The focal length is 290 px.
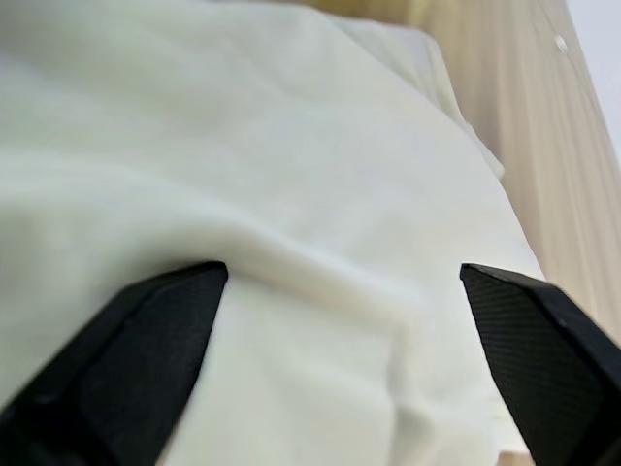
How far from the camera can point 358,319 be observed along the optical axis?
0.125 m

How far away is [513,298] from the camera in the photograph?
7.1cm

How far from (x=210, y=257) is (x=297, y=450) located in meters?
0.068

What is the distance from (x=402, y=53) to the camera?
0.231 meters

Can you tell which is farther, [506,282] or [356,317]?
[356,317]

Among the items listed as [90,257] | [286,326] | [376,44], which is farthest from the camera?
[376,44]

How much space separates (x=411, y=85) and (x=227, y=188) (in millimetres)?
193

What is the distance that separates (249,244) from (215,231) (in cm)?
1.1

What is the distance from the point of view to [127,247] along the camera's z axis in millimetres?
76

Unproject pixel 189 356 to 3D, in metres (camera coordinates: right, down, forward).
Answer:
(-0.033, 0.028, 0.076)

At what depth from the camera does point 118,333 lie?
5.5 centimetres

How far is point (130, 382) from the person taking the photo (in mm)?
57

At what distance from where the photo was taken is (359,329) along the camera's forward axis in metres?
0.125

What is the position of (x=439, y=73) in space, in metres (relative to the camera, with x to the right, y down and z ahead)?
(0.109, -0.160, 0.266)

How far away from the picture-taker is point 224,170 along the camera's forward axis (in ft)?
0.344

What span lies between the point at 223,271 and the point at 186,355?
0.023 metres

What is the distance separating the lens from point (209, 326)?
0.271ft

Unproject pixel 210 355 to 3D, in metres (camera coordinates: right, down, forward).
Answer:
(-0.031, 0.030, 0.085)

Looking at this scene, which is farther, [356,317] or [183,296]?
[356,317]

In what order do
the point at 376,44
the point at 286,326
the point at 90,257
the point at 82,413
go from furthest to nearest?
1. the point at 376,44
2. the point at 286,326
3. the point at 90,257
4. the point at 82,413

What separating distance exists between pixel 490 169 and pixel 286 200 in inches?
9.96
